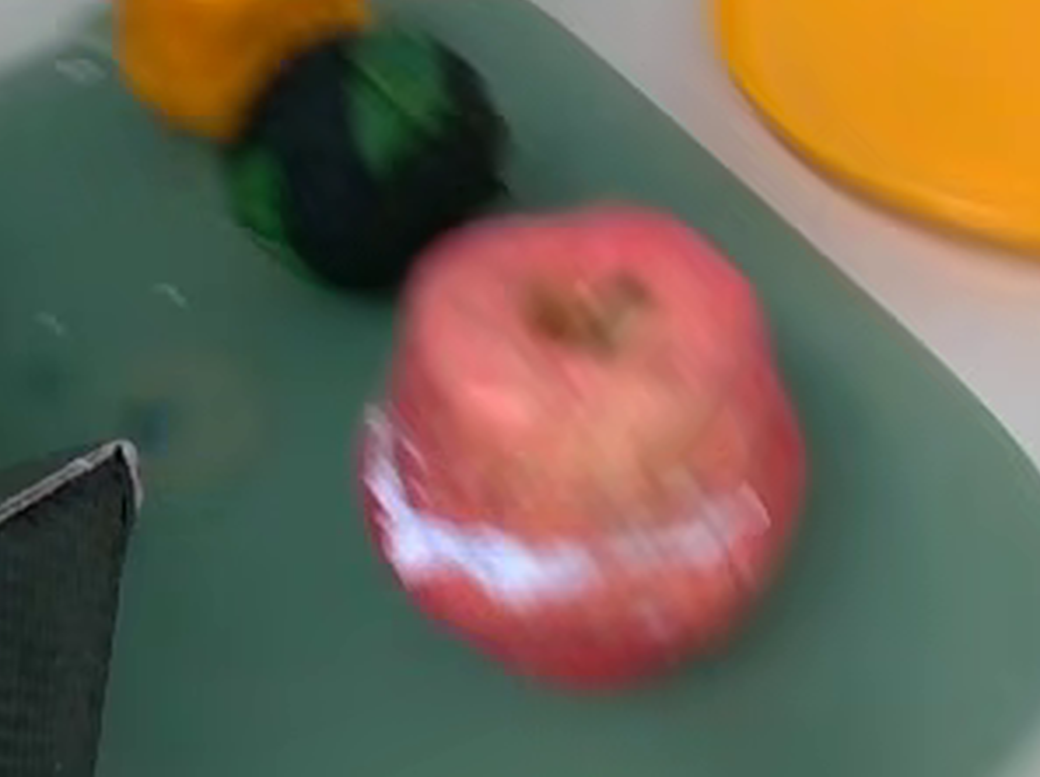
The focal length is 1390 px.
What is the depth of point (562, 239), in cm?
23.8
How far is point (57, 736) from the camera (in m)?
0.082
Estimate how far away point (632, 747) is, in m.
0.245
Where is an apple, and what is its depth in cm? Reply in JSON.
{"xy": [583, 435], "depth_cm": 21.0}
